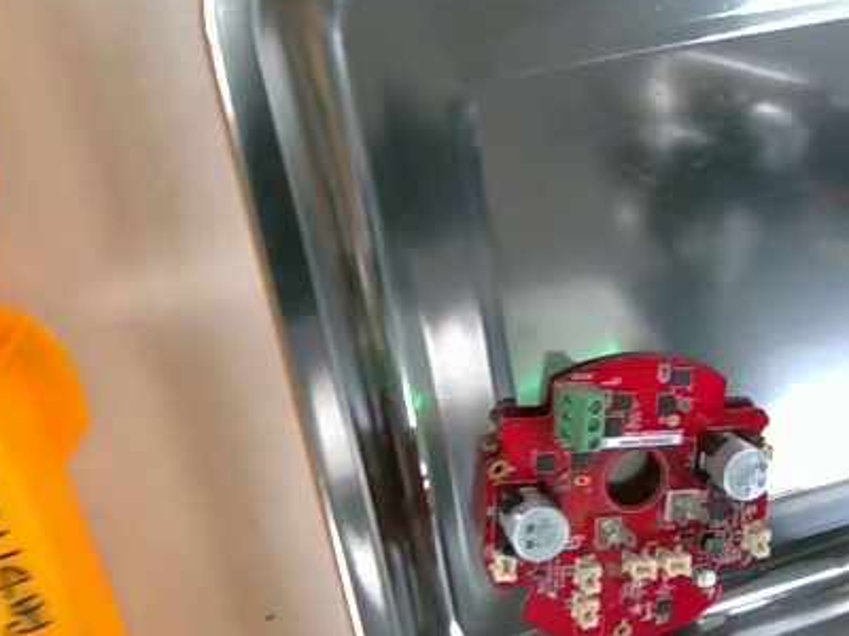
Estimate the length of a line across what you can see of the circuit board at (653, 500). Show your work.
Actual span ≈ 9.1 cm
Opposite edges: (474, 500), (767, 500)
Apparent span = 767 − 474 = 293 px
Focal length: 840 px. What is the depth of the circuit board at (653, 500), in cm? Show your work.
Depth = focal length × actual span ÷ apparent span = 840 × 9.1 ÷ 293 = 26.1 cm
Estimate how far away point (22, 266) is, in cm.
20.1
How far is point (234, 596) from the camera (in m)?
0.242
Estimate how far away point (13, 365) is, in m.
0.191
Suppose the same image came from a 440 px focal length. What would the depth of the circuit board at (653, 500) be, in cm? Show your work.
Depth = focal length × actual span ÷ apparent span = 440 × 9.1 ÷ 293 = 13.7 cm
